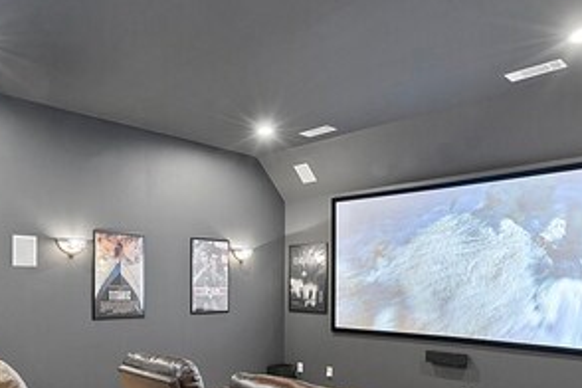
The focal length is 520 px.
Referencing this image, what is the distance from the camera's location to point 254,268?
6684mm

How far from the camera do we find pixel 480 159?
553cm

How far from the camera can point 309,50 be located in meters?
3.90

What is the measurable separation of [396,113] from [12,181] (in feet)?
11.9

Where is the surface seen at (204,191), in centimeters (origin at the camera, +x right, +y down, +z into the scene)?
(-105, 0, 620)

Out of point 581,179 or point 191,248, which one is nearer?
point 581,179

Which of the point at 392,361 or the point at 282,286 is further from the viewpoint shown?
the point at 282,286

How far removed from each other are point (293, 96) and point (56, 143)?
7.42ft

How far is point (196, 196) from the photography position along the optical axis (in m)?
6.09

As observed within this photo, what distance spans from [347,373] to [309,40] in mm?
4084

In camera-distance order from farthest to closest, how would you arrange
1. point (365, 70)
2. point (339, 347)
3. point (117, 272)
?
point (339, 347)
point (117, 272)
point (365, 70)

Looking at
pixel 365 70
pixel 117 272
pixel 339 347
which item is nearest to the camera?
pixel 365 70

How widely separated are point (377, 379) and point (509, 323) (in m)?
1.62

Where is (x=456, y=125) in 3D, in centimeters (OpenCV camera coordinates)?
(152, -59, 539)

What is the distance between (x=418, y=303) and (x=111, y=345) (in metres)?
3.33

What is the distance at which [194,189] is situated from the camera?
6091 mm

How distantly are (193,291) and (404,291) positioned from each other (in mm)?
2387

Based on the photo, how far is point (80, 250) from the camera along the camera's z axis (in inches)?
191

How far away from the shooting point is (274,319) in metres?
6.86

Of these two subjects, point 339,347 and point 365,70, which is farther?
point 339,347

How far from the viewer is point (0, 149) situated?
4.44 m

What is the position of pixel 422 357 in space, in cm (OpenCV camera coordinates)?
(141, 181, 571)

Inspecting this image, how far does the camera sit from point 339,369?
6.31m
